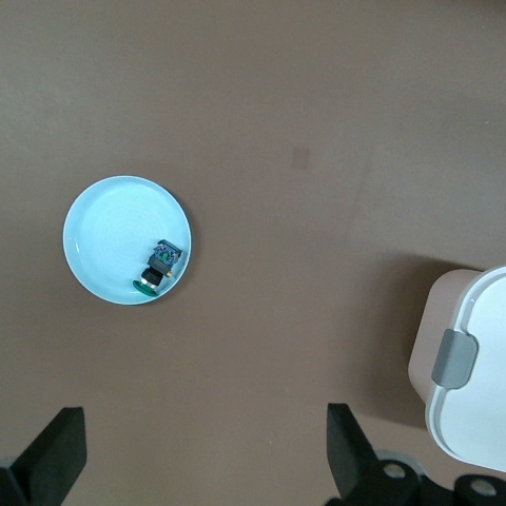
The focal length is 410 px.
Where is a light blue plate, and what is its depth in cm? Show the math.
Position in the image: (121, 215)
Opposite edges: (63, 240), (191, 240)
Span in the image = 191 - 63 = 128 px
True span ≈ 18.4 cm
Distance from the camera = focal length · true span / span in the image = 410 · 18.4 / 128 = 58.9 cm
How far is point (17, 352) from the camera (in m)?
0.627
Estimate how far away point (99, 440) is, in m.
0.639
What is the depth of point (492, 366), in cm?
44.8
